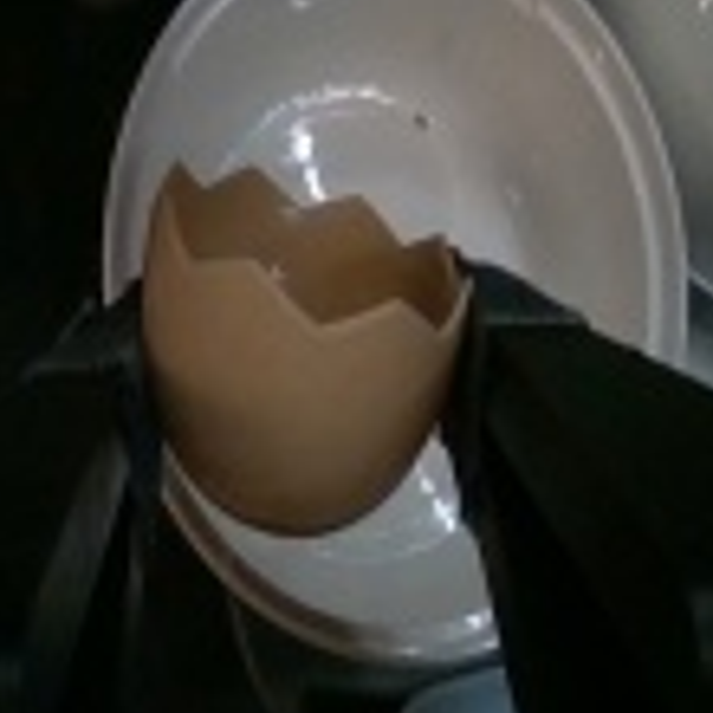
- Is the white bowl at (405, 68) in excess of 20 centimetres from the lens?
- yes
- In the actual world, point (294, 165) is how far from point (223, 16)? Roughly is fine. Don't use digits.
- four centimetres
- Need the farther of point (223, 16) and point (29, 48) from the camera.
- point (29, 48)
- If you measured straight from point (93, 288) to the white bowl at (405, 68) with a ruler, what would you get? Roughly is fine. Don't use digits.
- nine centimetres
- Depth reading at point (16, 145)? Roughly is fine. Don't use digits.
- twenty-six centimetres
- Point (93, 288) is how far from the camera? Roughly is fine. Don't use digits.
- twenty-six centimetres
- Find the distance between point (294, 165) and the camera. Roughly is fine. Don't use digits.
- twenty-five centimetres
